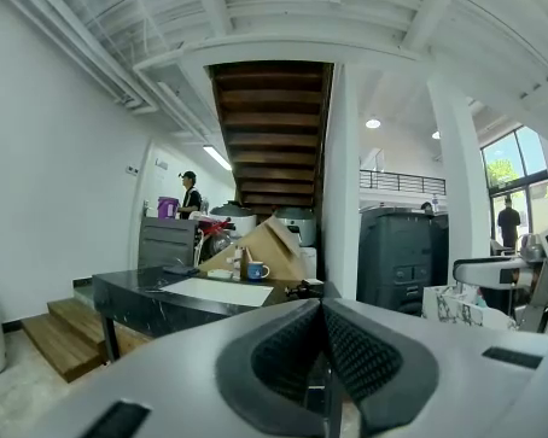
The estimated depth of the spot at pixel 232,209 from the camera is 1.98 m.
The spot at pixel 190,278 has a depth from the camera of 0.91 m.
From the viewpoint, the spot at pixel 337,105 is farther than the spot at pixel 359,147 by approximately 0.44 m.
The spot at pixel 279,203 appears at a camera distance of 3.01 m.
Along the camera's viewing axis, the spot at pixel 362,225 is 1.32 m out.
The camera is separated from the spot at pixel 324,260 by 2.10 m.
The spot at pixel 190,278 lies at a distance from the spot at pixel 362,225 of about 1.22 m.
